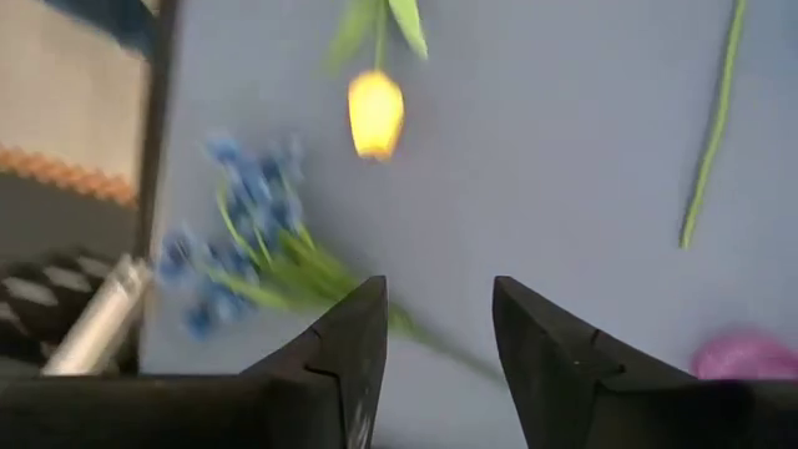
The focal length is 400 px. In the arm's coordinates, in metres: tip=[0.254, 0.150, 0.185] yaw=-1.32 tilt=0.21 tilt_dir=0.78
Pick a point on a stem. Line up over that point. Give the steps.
Stem: at (736, 31)
Going straight down, the gripper lands at: (447, 208)
Error right in the picture ≈ 0.178 m
Error up in the picture ≈ 0.115 m
Picture right, in the arm's axes = (cos(yaw), sin(yaw)) = (cos(-1.32), sin(-1.32)) = (0.248, -0.969)
Picture up, in the arm's axes = (-sin(yaw), cos(yaw)) = (0.969, 0.248)
Move = error right × picture right + error up × picture up = 0.178 × (0.248, -0.969) + 0.115 × (0.969, 0.248) = (0.156, -0.144) m
Goal = tip + move = (0.254, 0.150) + (0.156, -0.144) = (0.410, 0.006) m
Distance to move = √(0.156² + (-0.144)²) = 0.212 m
Lined up to begin with (within 0.02 m)? 0.212 ≥ 0.02, so no
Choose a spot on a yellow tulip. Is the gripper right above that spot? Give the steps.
Yellow tulip: at (375, 92)
Going straight down, the gripper lands at: (447, 208)
Error right in the picture ≈ -0.045 m
Error up in the picture ≈ 0.074 m
Picture right, in the arm's axes = (cos(yaw), sin(yaw)) = (cos(-1.32), sin(-1.32)) = (0.248, -0.969)
Picture up, in the arm's axes = (-sin(yaw), cos(yaw)) = (0.969, 0.248)
Move = error right × picture right + error up × picture up = -0.045 × (0.248, -0.969) + 0.074 × (0.969, 0.248) = (0.061, 0.062) m
Goal = tip + move = (0.254, 0.150) + (0.061, 0.062) = (0.315, 0.212) m
Distance to move = √(0.061² + 0.062²) = 0.087 m
Lined up (within 0.02 m)? 0.087 ≥ 0.02, so no
